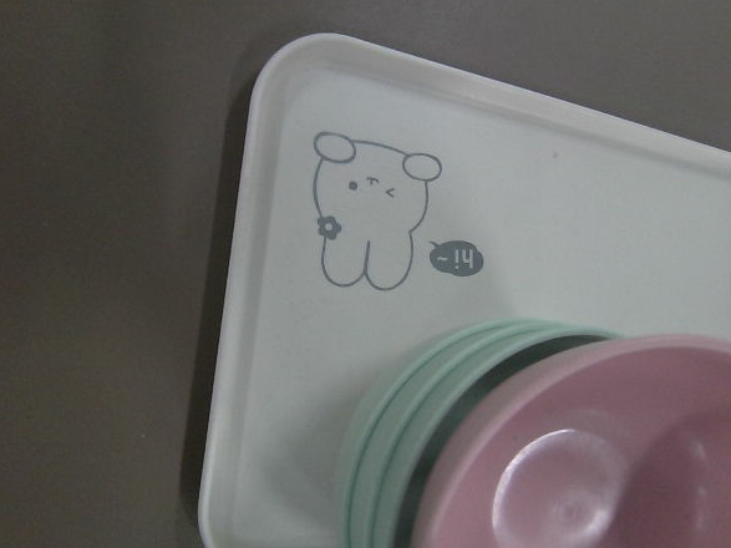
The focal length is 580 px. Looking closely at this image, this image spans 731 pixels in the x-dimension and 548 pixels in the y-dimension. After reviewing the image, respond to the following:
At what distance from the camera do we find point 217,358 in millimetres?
228

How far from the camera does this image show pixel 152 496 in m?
0.22

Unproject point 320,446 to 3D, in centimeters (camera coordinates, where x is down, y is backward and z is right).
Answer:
(7.3, -24.6, -1.9)

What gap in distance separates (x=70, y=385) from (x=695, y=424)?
22.7cm

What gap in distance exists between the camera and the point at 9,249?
0.20 m

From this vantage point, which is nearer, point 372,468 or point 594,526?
point 372,468

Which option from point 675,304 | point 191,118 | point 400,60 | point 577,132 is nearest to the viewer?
point 191,118

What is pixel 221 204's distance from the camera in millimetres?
228

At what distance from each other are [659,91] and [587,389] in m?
0.20

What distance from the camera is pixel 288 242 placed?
237 millimetres

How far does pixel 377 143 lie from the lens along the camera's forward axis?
250mm

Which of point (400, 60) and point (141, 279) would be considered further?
point (400, 60)

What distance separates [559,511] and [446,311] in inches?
3.72

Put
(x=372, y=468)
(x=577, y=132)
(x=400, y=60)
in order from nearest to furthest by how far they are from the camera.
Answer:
(x=372, y=468) → (x=400, y=60) → (x=577, y=132)

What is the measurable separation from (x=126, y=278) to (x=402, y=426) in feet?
0.38

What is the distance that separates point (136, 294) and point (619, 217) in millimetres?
237

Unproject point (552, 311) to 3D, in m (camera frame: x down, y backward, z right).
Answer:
(0.019, -0.288, 0.093)

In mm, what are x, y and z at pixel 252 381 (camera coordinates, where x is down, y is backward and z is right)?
(43, -234, -46)

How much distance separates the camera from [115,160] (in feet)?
0.70

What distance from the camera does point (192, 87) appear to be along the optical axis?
223 mm

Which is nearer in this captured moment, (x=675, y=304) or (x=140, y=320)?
(x=140, y=320)

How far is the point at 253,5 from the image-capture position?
230 millimetres

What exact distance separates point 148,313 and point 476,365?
4.92 inches
